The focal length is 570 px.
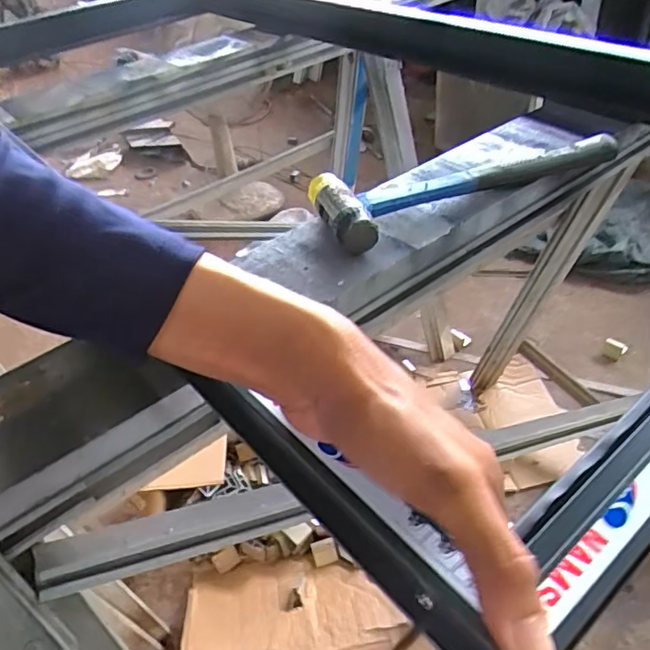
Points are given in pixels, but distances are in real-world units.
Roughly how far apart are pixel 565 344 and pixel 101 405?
135.7 centimetres

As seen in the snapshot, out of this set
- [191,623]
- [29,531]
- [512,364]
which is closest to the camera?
[29,531]

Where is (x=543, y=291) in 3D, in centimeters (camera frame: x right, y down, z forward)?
(41.2, -6.3, 107.0)

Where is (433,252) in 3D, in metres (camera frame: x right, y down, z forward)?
(0.093, -0.062, 0.486)

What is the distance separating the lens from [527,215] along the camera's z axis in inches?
22.26

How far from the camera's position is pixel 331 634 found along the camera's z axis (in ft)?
3.022

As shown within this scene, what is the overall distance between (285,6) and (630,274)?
3.668 ft

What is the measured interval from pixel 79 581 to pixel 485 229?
1.404 feet

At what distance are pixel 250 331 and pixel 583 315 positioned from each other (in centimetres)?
155.5

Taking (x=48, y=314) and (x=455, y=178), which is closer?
(x=48, y=314)

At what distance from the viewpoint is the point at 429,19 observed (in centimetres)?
76.6

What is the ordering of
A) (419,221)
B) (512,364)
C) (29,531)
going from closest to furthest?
(29,531)
(419,221)
(512,364)

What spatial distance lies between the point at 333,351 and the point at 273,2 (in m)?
1.086

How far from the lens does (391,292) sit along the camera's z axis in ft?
1.576

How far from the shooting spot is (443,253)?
1.635ft

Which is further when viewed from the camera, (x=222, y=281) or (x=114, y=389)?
(x=114, y=389)

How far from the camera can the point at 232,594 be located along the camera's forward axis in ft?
3.429

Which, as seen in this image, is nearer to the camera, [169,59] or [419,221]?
[419,221]

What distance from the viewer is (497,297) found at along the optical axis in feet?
5.137

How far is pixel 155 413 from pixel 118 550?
102mm

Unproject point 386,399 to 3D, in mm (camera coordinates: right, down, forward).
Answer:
(24, 29, 218)

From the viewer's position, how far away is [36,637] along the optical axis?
37.8 centimetres

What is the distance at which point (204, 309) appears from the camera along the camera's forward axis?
234 millimetres
